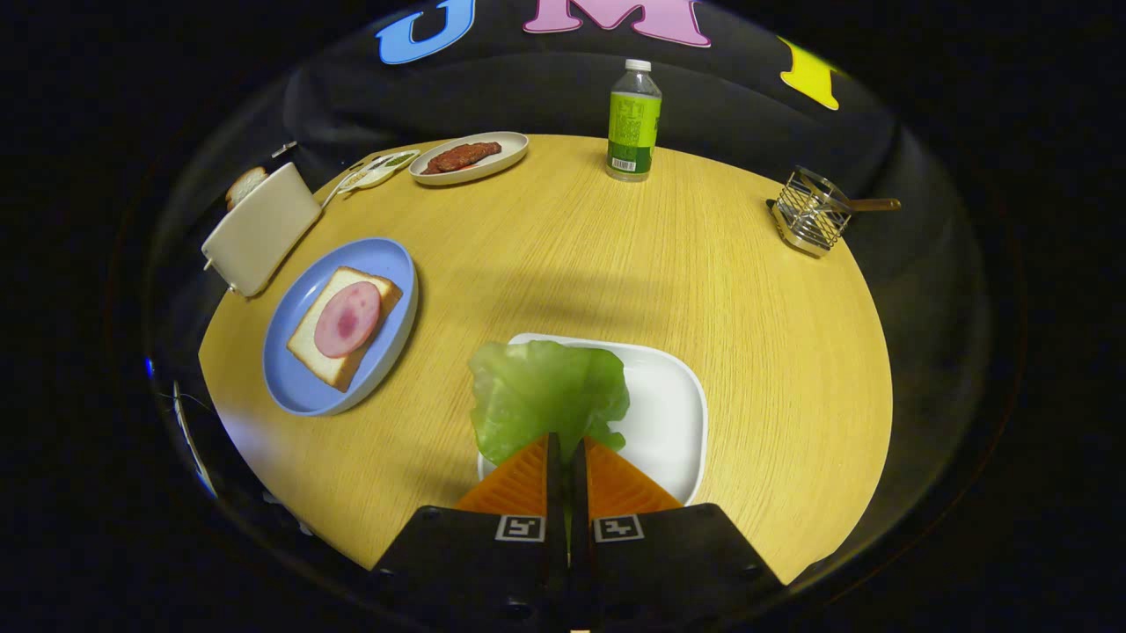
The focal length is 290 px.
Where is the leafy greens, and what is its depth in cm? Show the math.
Pixel: (540, 396)
Endpoints: (474, 405), (629, 398)
Span in pixels = sqrt((629 - 474)^2 + (405 - 398)^2) = 155 px
True span: about 9.0 cm
Depth = focal length * true span / span in pixels = 290 * 9.0 / 155 = 16.8 cm
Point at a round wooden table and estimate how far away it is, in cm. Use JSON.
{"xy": [615, 264], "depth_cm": 26.1}
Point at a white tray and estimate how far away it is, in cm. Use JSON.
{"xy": [672, 414], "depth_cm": 18.6}
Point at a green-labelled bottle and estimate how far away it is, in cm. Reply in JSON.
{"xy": [633, 120], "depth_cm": 24.3}
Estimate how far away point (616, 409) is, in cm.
16.1
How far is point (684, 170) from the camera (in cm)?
38.0
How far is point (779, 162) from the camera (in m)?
0.397
